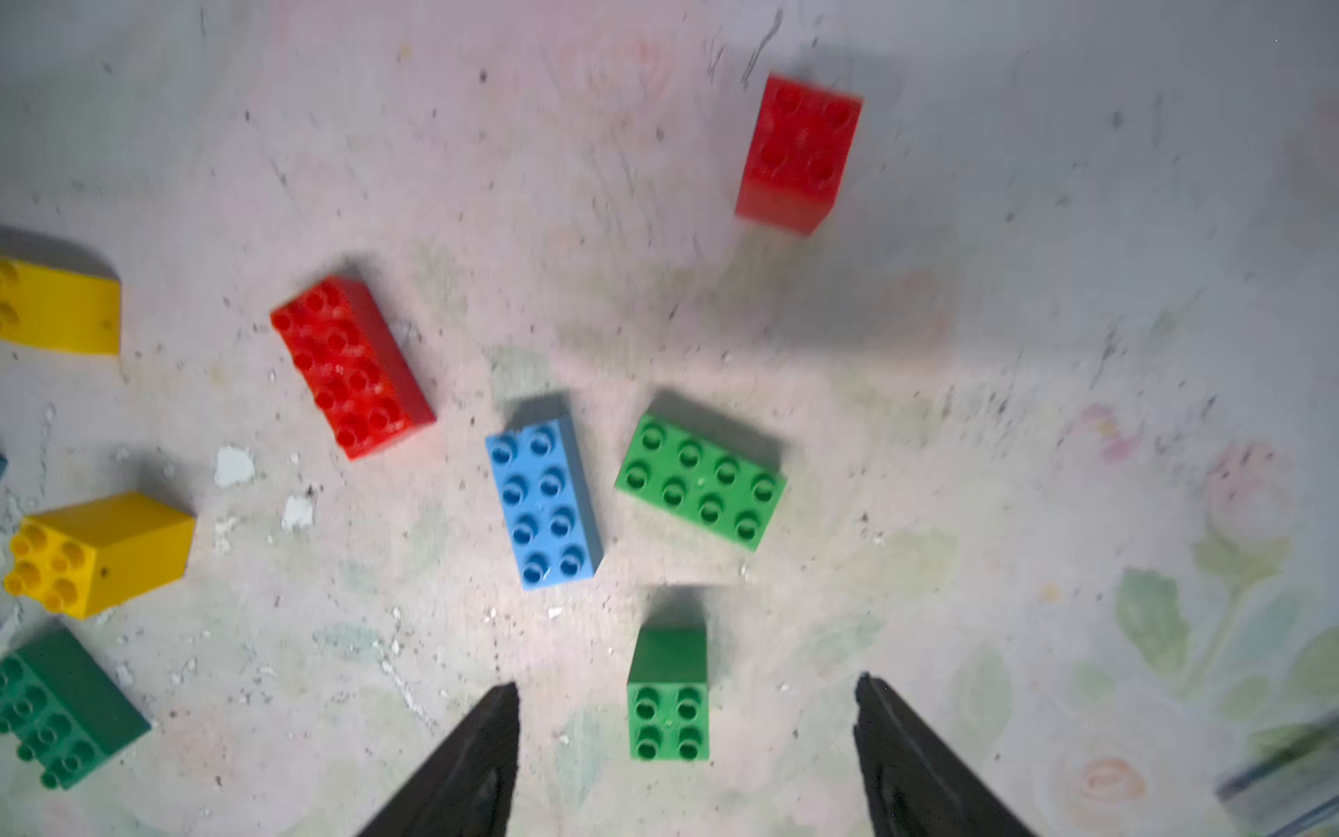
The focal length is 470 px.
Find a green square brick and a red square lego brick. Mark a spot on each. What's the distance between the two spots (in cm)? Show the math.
Green square brick: at (667, 675), depth ≈ 19.0 cm
Red square lego brick: at (332, 329), depth ≈ 19.0 cm
Offset across the image ≈ 18.8 cm
Depth offset = 19.0 - 19.0 = 0.0 cm
Total distance = sqrt(offset across the image^2 + depth offset^2) = sqrt(18.8^2 + 0.0^2) = 18.8 cm
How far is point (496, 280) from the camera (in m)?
0.21
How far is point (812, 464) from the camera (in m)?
0.21
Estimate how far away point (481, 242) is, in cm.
20.4
